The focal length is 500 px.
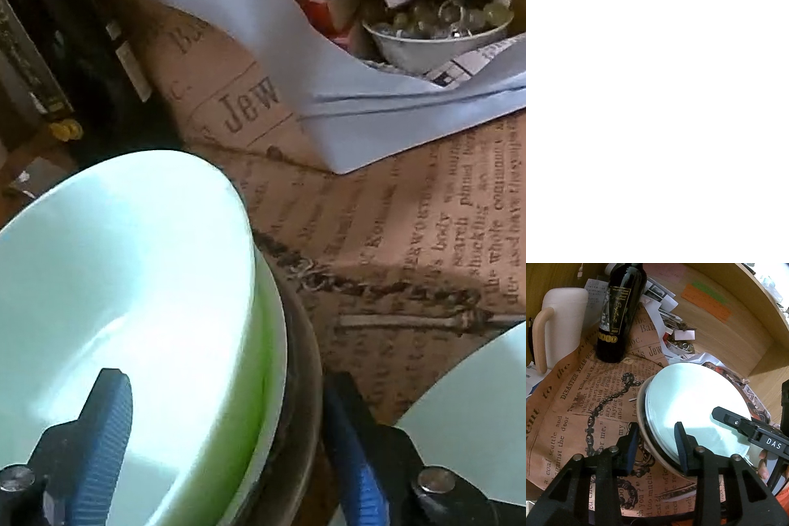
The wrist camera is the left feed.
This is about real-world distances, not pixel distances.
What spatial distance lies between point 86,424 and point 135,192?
81 mm

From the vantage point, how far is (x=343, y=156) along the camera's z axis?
0.27 meters

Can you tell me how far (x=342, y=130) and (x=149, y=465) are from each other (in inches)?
8.35

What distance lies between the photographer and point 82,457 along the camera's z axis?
3.22 inches

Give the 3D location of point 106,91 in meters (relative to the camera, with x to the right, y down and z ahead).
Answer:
(-0.093, -0.104, 0.280)

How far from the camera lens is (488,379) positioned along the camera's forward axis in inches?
4.95

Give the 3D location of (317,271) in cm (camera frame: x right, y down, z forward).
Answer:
(2.4, 0.4, 21.5)

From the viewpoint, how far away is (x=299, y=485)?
3.86 inches

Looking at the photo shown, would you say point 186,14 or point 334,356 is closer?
point 334,356

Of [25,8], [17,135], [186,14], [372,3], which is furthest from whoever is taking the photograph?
[17,135]

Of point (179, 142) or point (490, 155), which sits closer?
point (490, 155)

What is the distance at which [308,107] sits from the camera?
0.950ft

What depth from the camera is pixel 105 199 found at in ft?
0.51

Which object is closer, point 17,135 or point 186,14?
point 186,14

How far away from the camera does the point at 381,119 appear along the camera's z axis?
279 millimetres

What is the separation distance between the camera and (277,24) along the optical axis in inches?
11.05

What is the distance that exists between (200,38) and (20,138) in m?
0.19

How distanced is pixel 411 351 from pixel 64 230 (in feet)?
0.43

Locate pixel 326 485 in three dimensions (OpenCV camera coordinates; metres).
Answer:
(0.021, 0.069, 0.145)

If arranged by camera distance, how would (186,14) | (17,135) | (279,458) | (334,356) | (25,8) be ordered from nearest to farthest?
(279,458) → (334,356) → (25,8) → (186,14) → (17,135)

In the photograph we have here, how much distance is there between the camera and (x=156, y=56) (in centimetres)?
29.6

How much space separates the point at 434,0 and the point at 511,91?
0.266 feet

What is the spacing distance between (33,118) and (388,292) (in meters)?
0.32
